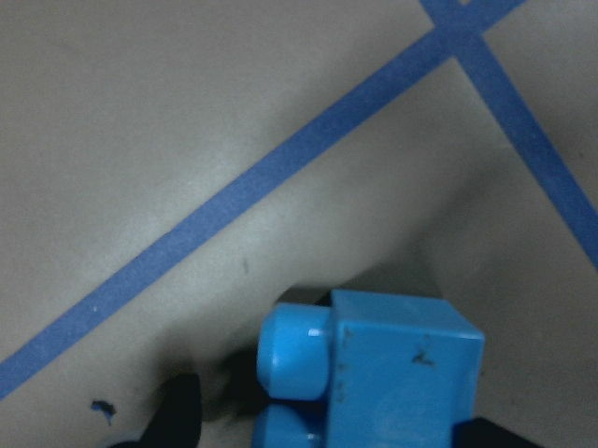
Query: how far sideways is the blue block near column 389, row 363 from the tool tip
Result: Right: 10 mm
